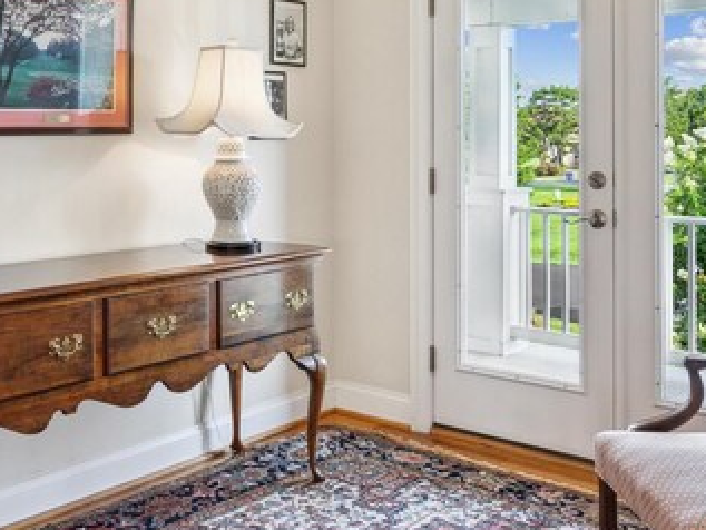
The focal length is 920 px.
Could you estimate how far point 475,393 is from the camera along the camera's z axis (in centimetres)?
394

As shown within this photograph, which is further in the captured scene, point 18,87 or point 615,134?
point 615,134

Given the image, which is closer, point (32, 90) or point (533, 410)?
point (32, 90)

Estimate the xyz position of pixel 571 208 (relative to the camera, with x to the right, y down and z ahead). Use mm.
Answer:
(827, -225, 3596)

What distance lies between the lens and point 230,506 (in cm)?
316

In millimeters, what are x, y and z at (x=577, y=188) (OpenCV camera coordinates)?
(846, -299, 3563)

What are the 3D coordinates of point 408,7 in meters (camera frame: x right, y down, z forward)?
(0.24, -1.11, 3.88)

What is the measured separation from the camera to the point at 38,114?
289 cm

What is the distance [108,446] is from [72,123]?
3.77ft

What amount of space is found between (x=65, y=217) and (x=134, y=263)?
350 millimetres

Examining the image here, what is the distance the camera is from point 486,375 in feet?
12.8

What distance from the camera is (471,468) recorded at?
3598 mm

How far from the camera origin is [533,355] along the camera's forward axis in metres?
3.80

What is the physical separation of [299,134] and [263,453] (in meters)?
1.34

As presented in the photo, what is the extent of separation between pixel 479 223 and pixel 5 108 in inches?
77.1

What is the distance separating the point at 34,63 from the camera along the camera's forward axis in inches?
112

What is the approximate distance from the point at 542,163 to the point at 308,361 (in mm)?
1199

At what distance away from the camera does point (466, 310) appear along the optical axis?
12.9 ft

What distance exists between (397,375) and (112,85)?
1.83 m

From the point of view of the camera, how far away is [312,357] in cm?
341

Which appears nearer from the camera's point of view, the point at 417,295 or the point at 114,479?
the point at 114,479
